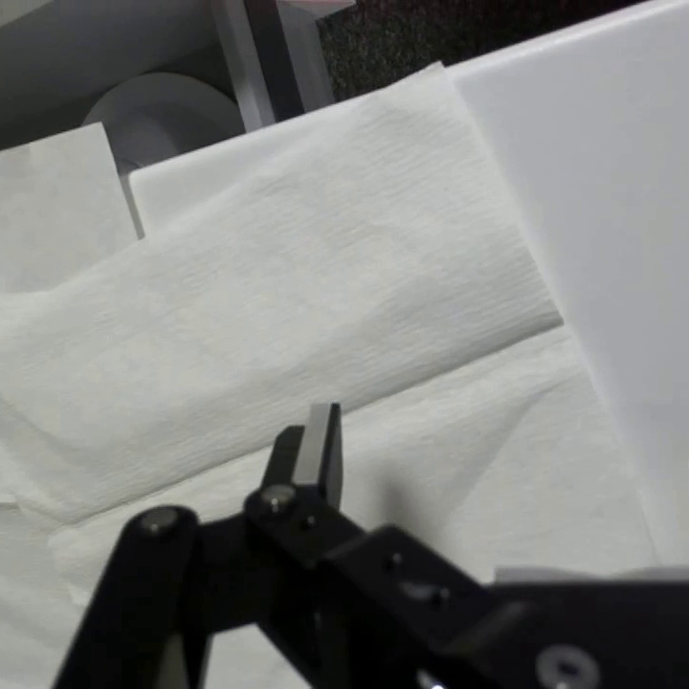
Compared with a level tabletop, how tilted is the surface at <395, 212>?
1 degree
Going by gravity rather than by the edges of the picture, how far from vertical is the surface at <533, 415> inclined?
90 degrees
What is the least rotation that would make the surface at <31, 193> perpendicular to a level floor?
82 degrees
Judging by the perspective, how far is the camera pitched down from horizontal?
62 degrees
